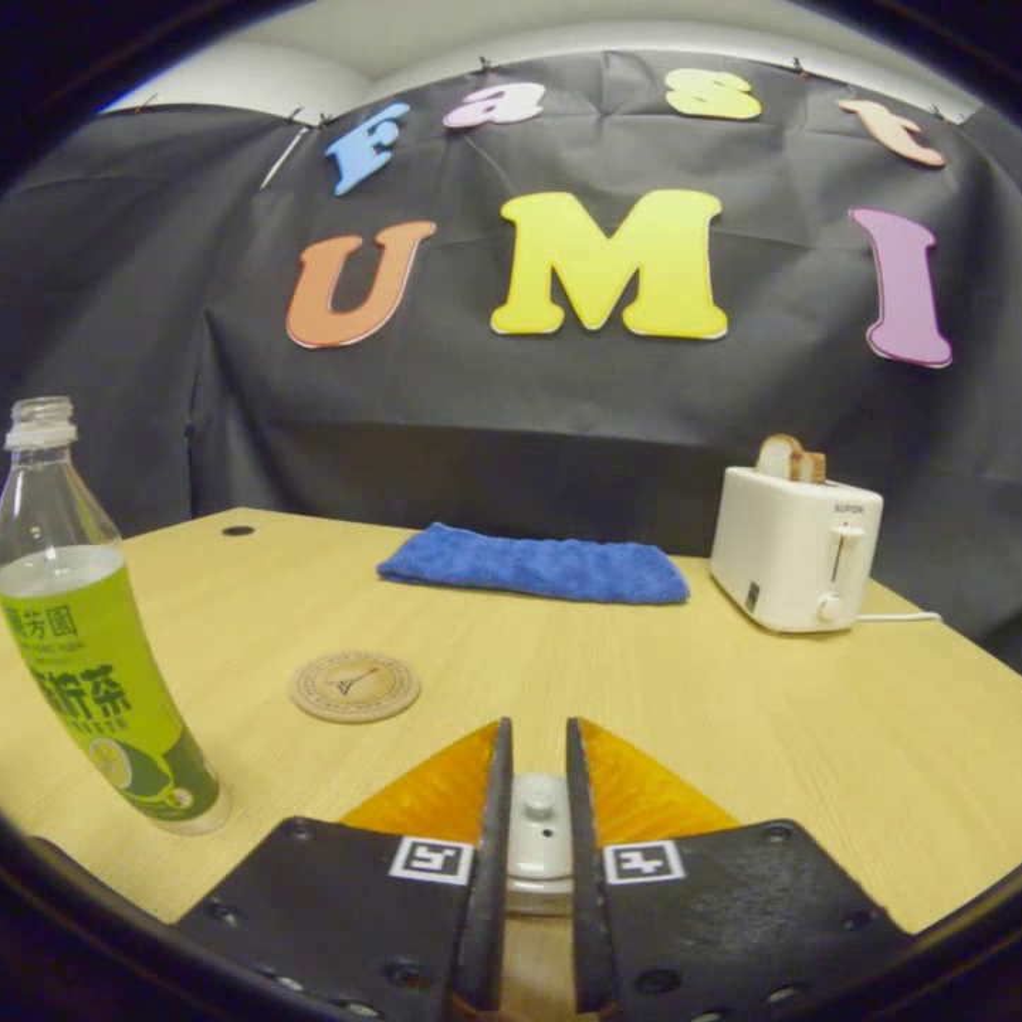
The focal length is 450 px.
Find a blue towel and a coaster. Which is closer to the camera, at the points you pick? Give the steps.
Blue towel: pixel (572, 569), depth ~ 52.2 cm
Coaster: pixel (351, 686), depth ~ 27.0 cm
Compare the depths: 27.0 < 52.2
Answer: coaster
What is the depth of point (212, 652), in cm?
27.6
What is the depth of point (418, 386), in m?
0.683
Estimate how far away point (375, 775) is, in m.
0.192
